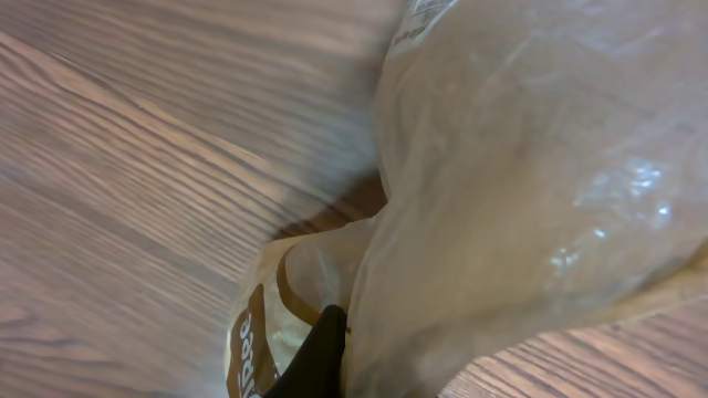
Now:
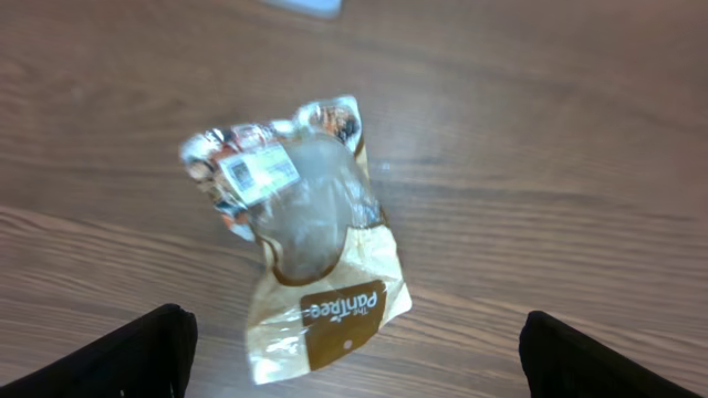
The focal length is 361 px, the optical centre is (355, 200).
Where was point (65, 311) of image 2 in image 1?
[75, 216]
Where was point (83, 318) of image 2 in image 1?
[96, 234]
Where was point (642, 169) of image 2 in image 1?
out of view
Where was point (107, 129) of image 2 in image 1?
out of view
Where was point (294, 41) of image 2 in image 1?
out of view
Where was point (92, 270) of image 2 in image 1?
[115, 168]
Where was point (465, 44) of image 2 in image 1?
out of view
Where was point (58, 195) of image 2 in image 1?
[81, 36]
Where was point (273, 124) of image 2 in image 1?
out of view
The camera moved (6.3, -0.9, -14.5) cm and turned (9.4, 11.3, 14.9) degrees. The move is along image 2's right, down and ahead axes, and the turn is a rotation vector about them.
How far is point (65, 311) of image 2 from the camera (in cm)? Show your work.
Same point in image 1: (75, 216)
Lens distortion: small
Corrected for the turn = (75, 216) rotated by (-9.4, -11.3, -14.9) degrees = (-51, 387)
Disparity in x = -51 − 65 = -116 px
Pixels from centre = -51 − 355 = -406 px
Depth = (focal length × move right − pixels from centre × move ahead) / disparity = (361 × 6.3 − (-406) × (-14.5)) / (-116) = (2274.3 − 5887) / (-116) = -3612.7 / (-116) = 31.1 cm
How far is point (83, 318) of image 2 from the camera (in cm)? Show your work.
Same point in image 1: (96, 234)
Lens distortion: small
Corrected for the turn = (96, 234) rotated by (-9.4, -11.3, -14.9) degrees = (-17, 401)
Disparity in x = -17 − 83 = -100 px
Pixels from centre = -17 − 355 = -372 px
Depth = (focal length × move right − pixels from centre × move ahead) / disparity = (361 × 6.3 − (-372) × (-14.5)) / (-100) = (2274.3 − 5394) / (-100) = -3119.7 / (-100) = 31.2 cm
